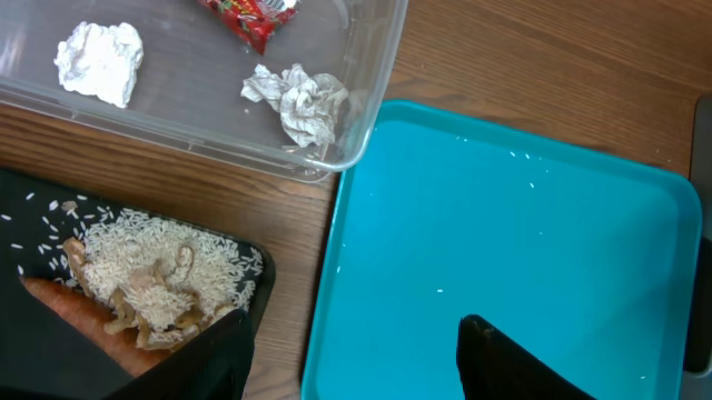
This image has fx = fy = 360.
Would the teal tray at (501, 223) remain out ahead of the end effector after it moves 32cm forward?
no
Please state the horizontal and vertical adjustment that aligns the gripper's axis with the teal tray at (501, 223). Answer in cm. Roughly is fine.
14cm to the right, 10cm down
